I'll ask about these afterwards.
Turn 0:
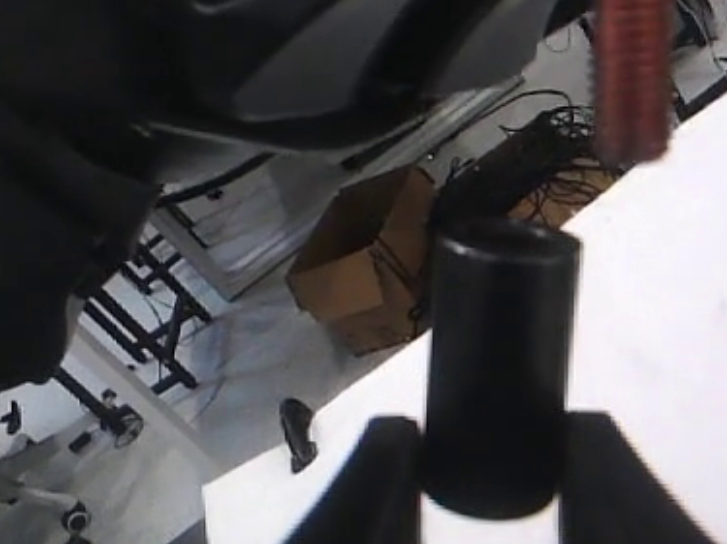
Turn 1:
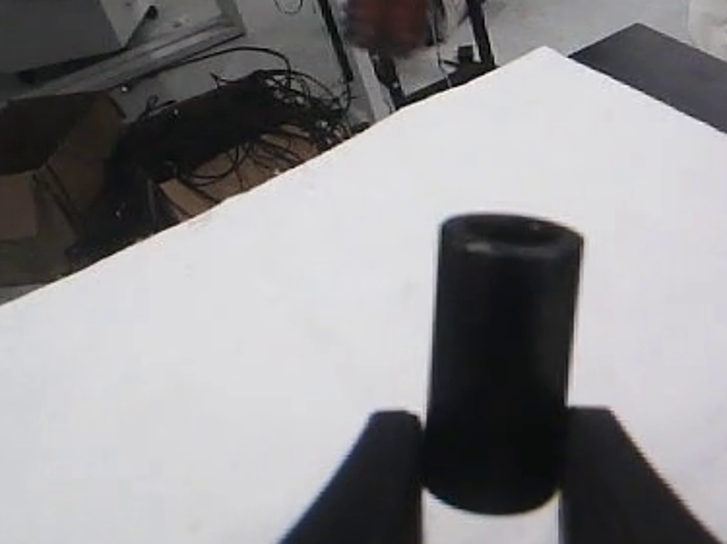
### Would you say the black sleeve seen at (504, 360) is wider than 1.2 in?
no

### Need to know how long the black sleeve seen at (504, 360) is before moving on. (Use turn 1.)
1.4 in

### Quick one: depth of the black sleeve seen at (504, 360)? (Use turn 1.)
4.4 in

